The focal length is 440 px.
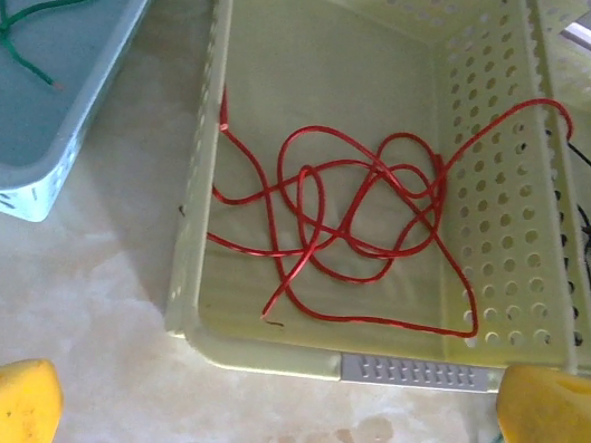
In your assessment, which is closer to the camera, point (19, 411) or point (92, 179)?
point (19, 411)

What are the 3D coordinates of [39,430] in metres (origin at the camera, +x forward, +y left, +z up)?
(0.085, 0.052, -0.042)

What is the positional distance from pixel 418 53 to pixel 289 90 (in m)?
0.140

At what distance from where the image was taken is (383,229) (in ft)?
0.996

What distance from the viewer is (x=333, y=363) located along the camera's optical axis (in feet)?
0.556

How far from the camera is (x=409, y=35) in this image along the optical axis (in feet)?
1.227

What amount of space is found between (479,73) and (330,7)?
0.124m

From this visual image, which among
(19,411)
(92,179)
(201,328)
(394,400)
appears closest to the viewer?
(19,411)

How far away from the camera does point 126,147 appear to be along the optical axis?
24.2 centimetres

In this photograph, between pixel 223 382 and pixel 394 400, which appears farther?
pixel 394 400

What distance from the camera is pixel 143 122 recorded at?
0.250 m

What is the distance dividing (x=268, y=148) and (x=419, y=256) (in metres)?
0.129

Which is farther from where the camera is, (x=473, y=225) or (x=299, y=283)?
(x=473, y=225)

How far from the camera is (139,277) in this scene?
225mm

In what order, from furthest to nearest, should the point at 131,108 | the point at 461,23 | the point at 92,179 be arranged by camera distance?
the point at 461,23 → the point at 131,108 → the point at 92,179

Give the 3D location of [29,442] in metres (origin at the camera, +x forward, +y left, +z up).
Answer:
(0.082, 0.052, -0.043)

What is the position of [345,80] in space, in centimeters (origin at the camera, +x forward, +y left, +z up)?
(32.8, -3.7, 10.4)

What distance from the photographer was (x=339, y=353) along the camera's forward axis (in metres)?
0.172

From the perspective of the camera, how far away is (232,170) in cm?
26.4

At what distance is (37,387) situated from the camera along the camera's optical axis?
84 mm

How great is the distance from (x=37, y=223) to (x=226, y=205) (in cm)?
9.9

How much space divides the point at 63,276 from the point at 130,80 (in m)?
0.119

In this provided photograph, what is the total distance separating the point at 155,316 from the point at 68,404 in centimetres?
5.6
